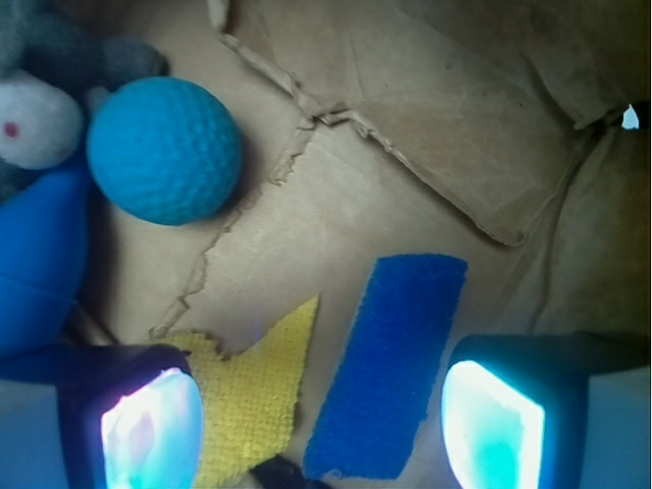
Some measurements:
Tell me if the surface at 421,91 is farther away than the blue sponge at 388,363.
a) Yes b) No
a
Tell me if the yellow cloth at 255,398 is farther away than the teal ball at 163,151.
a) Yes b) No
a
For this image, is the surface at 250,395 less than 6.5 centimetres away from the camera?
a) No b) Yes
a
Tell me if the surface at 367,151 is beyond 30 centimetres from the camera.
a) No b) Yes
a
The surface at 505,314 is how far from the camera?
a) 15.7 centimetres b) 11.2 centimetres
b
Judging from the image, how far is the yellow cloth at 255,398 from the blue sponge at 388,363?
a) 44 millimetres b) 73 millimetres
a
